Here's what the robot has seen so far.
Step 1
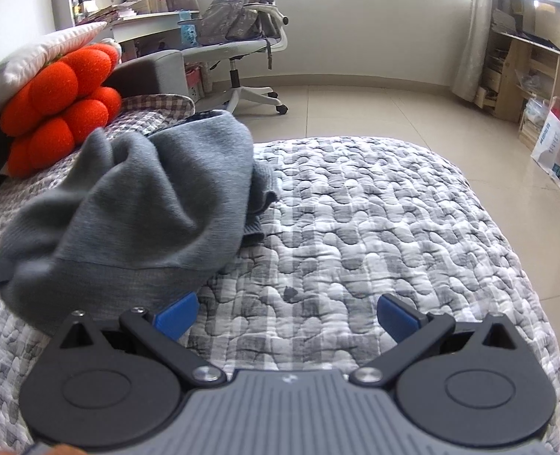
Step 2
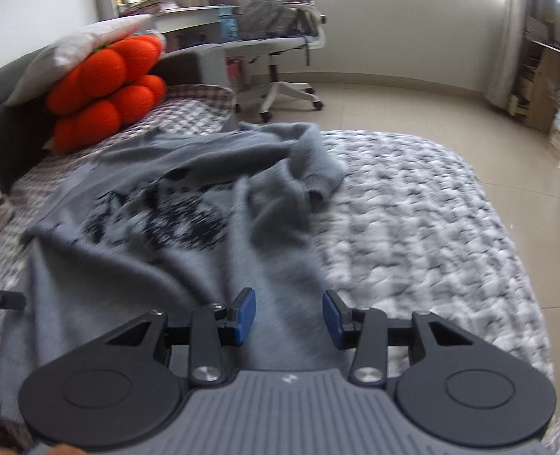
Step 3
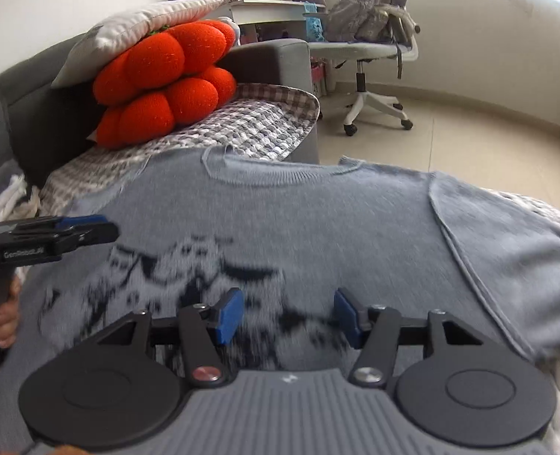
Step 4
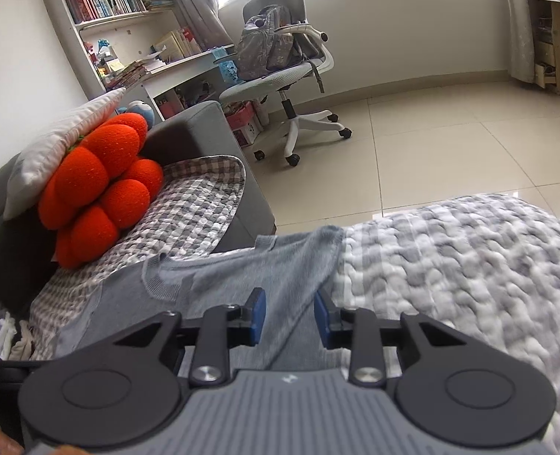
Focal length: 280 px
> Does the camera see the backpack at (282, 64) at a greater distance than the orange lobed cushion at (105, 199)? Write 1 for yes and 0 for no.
1
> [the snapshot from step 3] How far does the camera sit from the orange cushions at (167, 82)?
The picture puts the orange cushions at (167, 82) at a depth of 487 mm.
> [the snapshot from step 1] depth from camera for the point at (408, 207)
The camera is separated from the point at (408, 207) by 232 mm.
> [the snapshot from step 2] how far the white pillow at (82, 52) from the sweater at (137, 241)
The white pillow at (82, 52) and the sweater at (137, 241) are 595 mm apart.
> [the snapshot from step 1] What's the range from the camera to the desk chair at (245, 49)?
In camera coordinates, the desk chair at (245, 49) has a depth of 1134 mm.
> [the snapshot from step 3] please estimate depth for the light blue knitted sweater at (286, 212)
Along the camera's viewing axis, the light blue knitted sweater at (286, 212) is 223 mm out.
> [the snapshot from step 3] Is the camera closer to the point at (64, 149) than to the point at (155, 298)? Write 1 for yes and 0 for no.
0
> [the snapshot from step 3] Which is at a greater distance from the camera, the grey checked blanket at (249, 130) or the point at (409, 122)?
Comparing the grey checked blanket at (249, 130) with the point at (409, 122), the object at greater depth is the point at (409, 122).
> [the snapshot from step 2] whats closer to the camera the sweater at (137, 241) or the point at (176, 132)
Comparing the sweater at (137, 241) with the point at (176, 132), the nearer to the camera is the sweater at (137, 241).
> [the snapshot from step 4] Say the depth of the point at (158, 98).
The estimated depth of the point at (158, 98) from the camera is 1393 mm.
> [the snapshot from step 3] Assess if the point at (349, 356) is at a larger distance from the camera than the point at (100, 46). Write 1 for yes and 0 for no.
0
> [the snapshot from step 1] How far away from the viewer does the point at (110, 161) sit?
From where the picture was taken, the point at (110, 161) is about 175 mm away.
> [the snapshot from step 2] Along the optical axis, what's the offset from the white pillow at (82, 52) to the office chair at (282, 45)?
From the viewpoint, the office chair at (282, 45) is farther than the white pillow at (82, 52) by approximately 725 mm.
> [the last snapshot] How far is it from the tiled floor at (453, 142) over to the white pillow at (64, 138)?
The distance from the tiled floor at (453, 142) to the white pillow at (64, 138) is 1374 mm.
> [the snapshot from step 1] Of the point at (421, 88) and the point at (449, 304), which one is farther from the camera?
Measured from the camera, the farther of the point at (449, 304) and the point at (421, 88) is the point at (421, 88).
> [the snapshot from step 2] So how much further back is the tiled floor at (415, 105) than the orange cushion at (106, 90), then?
The additional distance from the camera to the tiled floor at (415, 105), beyond the orange cushion at (106, 90), is 1021 mm.
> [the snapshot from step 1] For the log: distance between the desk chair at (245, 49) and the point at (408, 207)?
Between the desk chair at (245, 49) and the point at (408, 207), the distance is 1270 mm.
